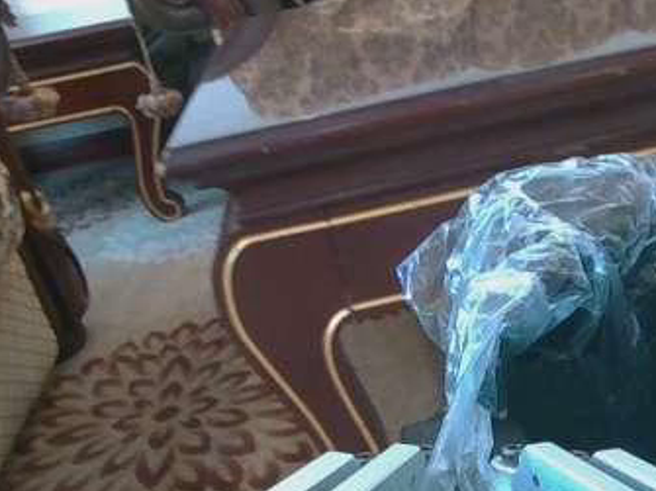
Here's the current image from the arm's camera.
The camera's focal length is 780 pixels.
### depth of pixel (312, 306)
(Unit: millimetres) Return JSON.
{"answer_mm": 724}

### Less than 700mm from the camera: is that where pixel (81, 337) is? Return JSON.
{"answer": false}

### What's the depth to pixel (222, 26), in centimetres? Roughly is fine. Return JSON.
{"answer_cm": 172}

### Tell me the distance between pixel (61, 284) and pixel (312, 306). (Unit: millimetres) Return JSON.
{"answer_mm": 804}

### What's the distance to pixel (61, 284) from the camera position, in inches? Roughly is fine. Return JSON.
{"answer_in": 55}

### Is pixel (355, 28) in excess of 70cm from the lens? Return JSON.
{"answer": true}

